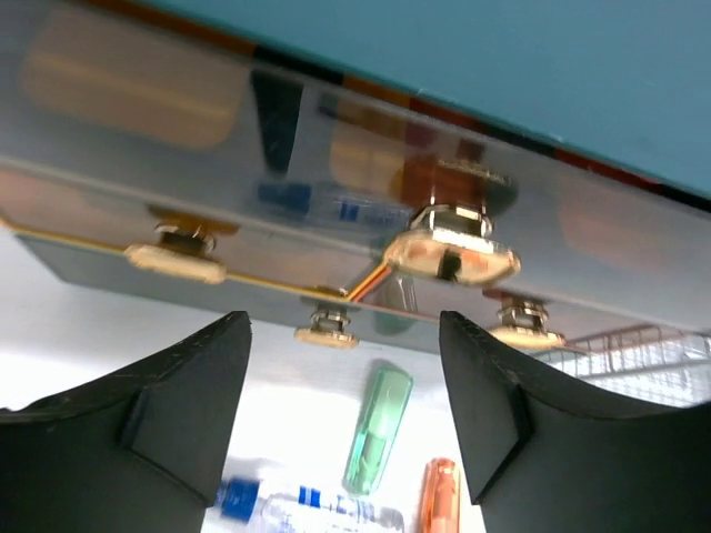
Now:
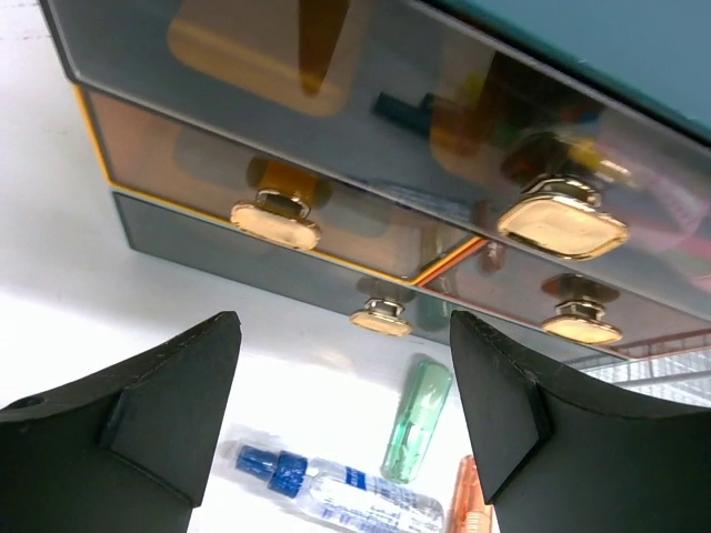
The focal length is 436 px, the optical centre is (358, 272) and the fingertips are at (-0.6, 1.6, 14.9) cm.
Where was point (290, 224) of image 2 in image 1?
[194, 260]
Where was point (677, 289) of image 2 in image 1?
[607, 293]
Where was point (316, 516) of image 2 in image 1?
out of view
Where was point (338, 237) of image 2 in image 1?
[256, 262]
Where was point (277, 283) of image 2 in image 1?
[220, 304]
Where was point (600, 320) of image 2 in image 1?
[542, 326]
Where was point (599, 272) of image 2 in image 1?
[526, 284]
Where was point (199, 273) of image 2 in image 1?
[143, 300]
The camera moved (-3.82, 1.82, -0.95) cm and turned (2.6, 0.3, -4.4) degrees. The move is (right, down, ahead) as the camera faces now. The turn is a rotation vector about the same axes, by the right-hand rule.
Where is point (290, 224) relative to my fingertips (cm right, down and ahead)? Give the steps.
Same point in image 1: (194, 260)
Lens distortion: small
Without the rotation = (194, 260) rotated by (-2.6, -0.3, 4.4) degrees = (192, 267)
Disparity in x = 192 - 290 = -98 px
Pixels from centre = 192 - 358 = -166 px
Depth = (focal length · move right - pixels from centre · move ahead) / disparity = (436 · (-3.82) - (-166) · (-0.95)) / (-98) = (-1665.52 - 157.7) / (-98) = -1823.22 / (-98) = 18.6 cm
Right of the camera = (x - centre x) · depth / focal length = (290 - 358) · 18.6 / 436 = -2.9 cm
Down from the camera = (y - centre y) · depth / focal length = (224 - 272) · 18.6 / 436 = -2.0 cm
Offset = (right, down, depth) - fingertips = (-2.9, -2.0, 18.6) - (-0.6, 1.6, 14.9) = (-2.3, -3.6, 3.7) cm
Between the fingers? no
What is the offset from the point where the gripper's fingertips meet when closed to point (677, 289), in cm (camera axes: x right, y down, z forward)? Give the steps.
Same point in image 1: (607, 293)
Lens distortion: small
Without the rotation = (607, 293) rotated by (-2.6, -0.3, 4.4) degrees = (602, 332)
Disparity in x = 602 - 677 = -75 px
Pixels from centre = 602 - 358 = 244 px
Depth = (focal length · move right - pixels from centre · move ahead) / disparity = (436 · (-3.82) - 244 · (-0.95)) / (-75) = (-1665.52 - (-231.8)) / (-75) = -1433.72 / (-75) = 19.1 cm
Right of the camera ≈ 14.1 cm
Down from the camera ≈ 0.7 cm
Offset = (right, down, depth) - fingertips = (14.1, 0.7, 19.1) - (-0.6, 1.6, 14.9) = (14.7, -0.9, 4.2) cm
Between the fingers? no
